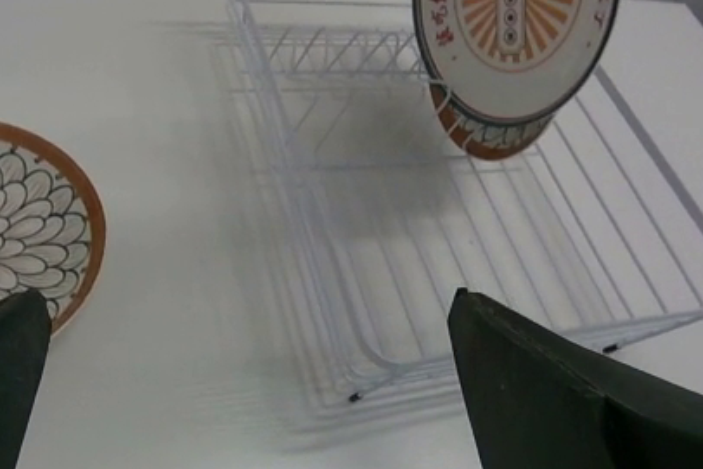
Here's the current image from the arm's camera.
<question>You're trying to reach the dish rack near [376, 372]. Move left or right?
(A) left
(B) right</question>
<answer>(B) right</answer>
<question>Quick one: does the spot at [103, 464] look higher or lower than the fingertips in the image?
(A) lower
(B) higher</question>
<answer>(A) lower</answer>
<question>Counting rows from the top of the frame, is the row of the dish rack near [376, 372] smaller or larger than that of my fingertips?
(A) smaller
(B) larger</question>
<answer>(B) larger</answer>
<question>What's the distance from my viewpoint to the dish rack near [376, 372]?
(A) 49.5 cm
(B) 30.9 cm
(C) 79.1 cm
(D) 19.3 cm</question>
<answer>(A) 49.5 cm</answer>
